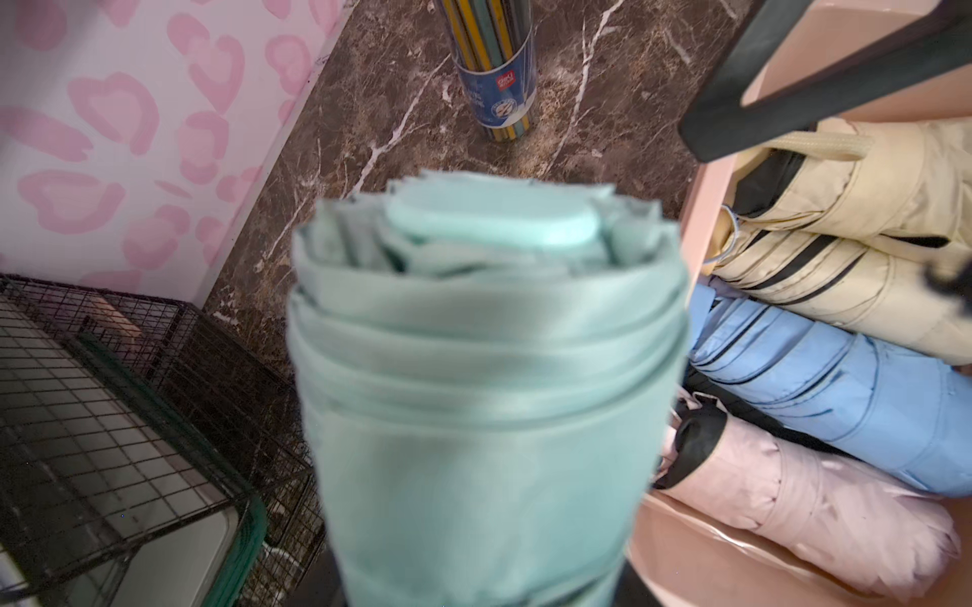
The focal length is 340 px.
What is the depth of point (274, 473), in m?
0.366
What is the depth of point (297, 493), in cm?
35.7
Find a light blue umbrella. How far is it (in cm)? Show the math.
Pixel: (879, 399)
Opposite edges: (814, 436), (862, 335)
Apparent size = sqrt((862 - 814)^2 + (436 - 335)^2) = 112 px
Real size: about 6.3 cm
Depth = focal length * real size / apparent size = 340 * 6.3 / 112 = 19.1 cm
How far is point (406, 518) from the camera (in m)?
0.042
